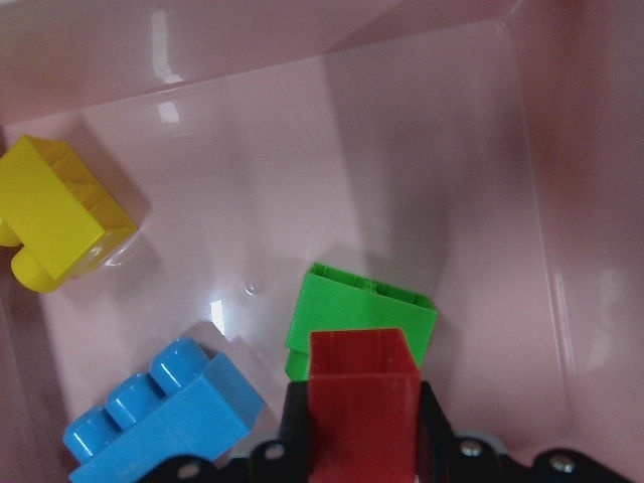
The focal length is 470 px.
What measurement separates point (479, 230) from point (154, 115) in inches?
7.19

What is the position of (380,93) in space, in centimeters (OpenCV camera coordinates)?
(2.9, -7.6, 24.0)

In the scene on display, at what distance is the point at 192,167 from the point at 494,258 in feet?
0.546

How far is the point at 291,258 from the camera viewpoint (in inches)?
9.90

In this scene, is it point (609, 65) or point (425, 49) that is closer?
point (609, 65)

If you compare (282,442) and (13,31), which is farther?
(13,31)

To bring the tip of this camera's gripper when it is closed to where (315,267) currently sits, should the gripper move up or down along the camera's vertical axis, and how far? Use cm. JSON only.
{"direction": "up", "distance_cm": 4.4}

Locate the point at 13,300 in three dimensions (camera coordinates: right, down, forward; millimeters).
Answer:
(-179, 34, 268)

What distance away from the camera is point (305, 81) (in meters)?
0.242

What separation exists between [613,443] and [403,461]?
13.4 centimetres

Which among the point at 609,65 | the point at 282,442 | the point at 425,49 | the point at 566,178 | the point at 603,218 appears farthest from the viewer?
the point at 425,49

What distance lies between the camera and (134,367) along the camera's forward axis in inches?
10.45

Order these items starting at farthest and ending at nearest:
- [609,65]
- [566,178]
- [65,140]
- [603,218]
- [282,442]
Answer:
[65,140] → [566,178] → [603,218] → [609,65] → [282,442]

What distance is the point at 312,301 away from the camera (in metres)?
0.218

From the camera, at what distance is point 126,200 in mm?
257

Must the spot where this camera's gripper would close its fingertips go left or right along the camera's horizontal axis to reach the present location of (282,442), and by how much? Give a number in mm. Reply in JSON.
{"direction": "left", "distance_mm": 22}

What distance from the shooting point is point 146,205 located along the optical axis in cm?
25.6

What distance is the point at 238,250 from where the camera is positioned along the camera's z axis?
0.254 meters

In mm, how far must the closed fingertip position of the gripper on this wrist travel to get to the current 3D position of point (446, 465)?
55

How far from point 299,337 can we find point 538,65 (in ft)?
0.549

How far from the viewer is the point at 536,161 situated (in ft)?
0.770

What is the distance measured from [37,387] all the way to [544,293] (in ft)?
0.946

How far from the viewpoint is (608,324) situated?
197 millimetres

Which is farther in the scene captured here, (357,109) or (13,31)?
(357,109)

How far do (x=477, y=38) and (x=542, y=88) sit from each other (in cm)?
4.3

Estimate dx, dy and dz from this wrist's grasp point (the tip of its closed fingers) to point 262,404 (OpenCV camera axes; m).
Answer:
(-0.046, 0.031, 0.095)

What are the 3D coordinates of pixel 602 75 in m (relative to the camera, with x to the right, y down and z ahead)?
(0.101, -0.060, 0.169)
